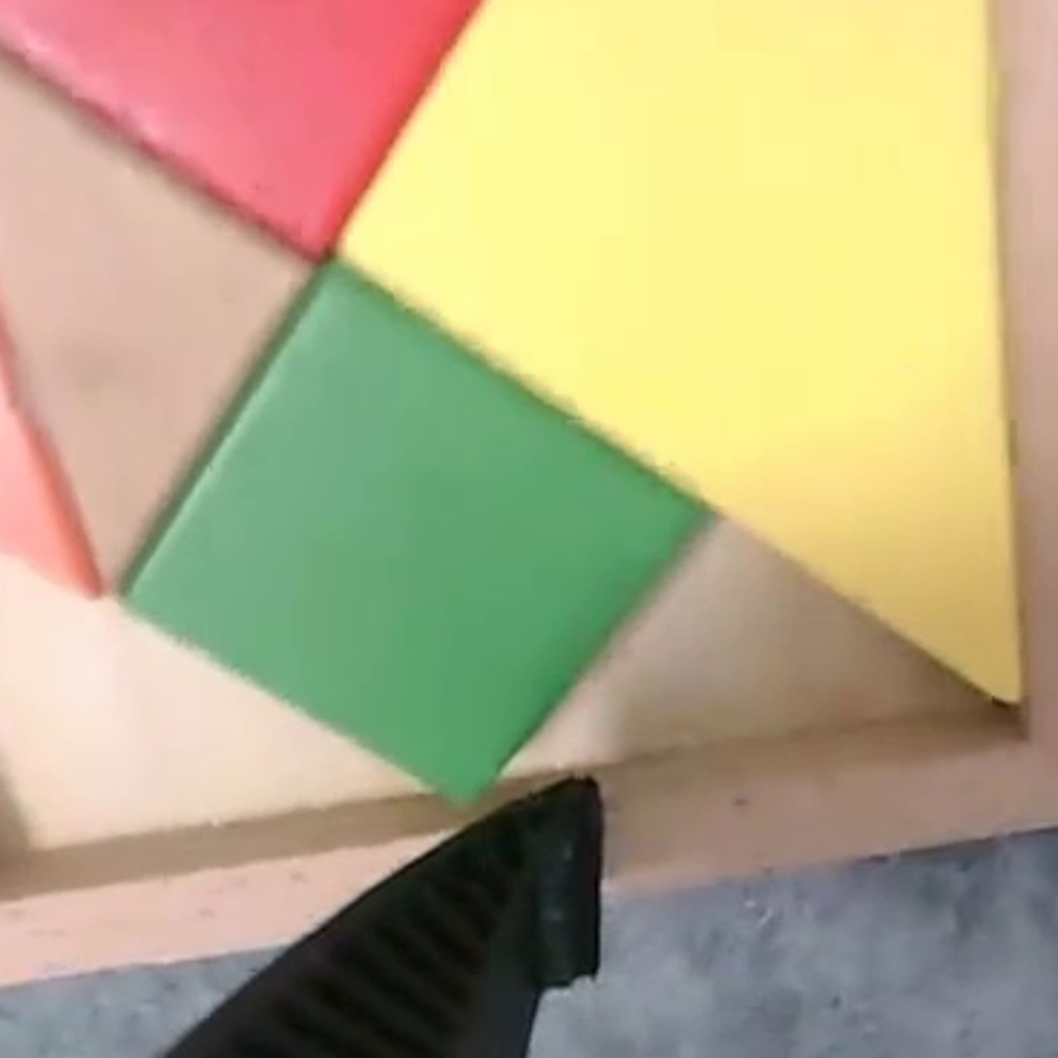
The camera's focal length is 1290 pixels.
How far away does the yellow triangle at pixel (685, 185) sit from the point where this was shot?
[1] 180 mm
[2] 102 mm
2
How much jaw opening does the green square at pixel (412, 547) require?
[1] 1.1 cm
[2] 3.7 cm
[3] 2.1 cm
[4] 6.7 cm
2
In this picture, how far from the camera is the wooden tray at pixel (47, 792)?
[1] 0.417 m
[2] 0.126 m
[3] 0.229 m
2
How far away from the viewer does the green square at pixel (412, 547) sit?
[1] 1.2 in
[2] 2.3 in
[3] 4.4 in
3
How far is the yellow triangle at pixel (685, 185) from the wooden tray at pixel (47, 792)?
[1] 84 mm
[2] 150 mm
1
